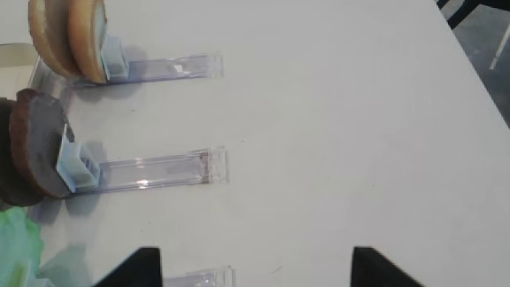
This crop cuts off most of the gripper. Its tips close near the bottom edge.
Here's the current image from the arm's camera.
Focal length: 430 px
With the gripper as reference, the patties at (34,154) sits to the left.
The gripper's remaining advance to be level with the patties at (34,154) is 0.21 m.
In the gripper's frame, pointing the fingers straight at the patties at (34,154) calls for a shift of 0.17 m to the left and 0.03 m down.
